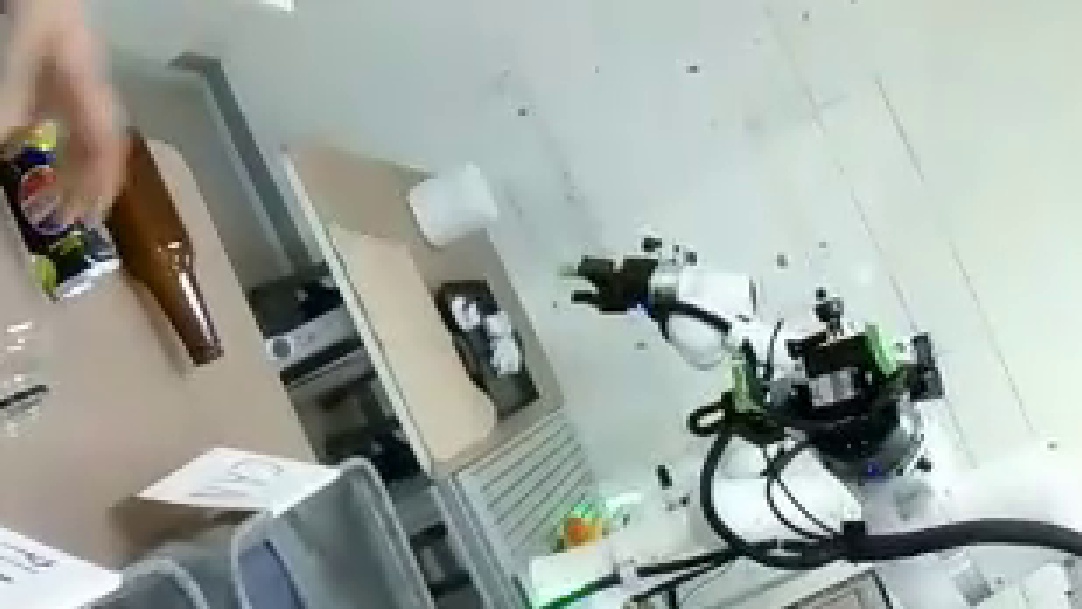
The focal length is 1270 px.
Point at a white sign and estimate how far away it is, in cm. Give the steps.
Position in the image: (232, 481)
Edge pixels: (167, 476), (324, 485)
Apparent span = sqrt((324 - 167)**2 + (485 - 476)**2) = 157 px
Real span ~ 10.5 cm
Depth = focal length * real span / apparent span = 1270 * 10.5 / 157 = 84.9 cm
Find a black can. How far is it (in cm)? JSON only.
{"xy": [75, 253], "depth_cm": 81.1}
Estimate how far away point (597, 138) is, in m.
3.322
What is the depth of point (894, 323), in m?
3.207
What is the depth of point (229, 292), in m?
1.105
